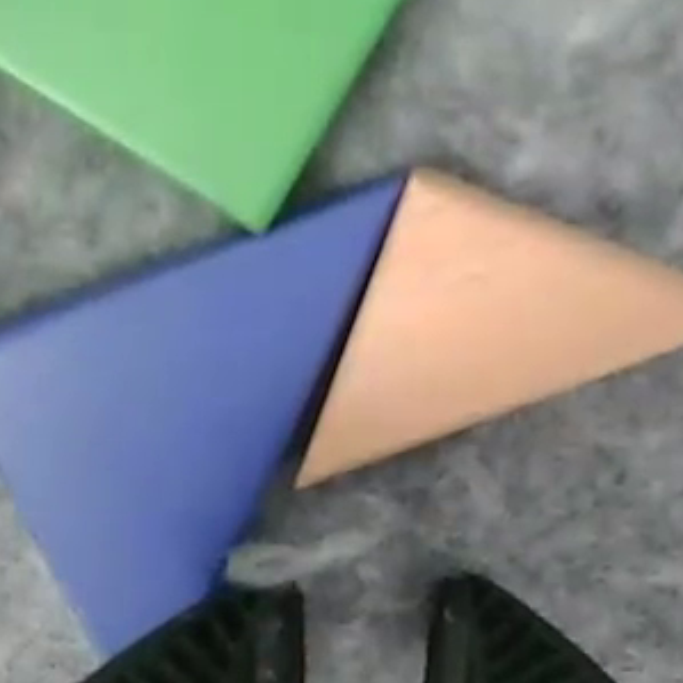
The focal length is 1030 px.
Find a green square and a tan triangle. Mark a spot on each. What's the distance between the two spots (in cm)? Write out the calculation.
Green square: pixel (188, 12), depth ≈ 9.7 cm
Tan triangle: pixel (496, 320), depth ≈ 11.0 cm
Gap in the image plane ≈ 4.1 cm
Depth gap = 11.0 - 9.7 = 1.3 cm
Distance = sqrt(gap in the image plane^2 + depth gap^2) = sqrt(4.1^2 + 1.3^2) = 4.3 cm
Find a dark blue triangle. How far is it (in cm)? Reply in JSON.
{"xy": [165, 400], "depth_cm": 11.3}
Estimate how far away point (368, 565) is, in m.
0.131
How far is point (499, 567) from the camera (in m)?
0.132
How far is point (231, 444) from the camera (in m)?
0.116
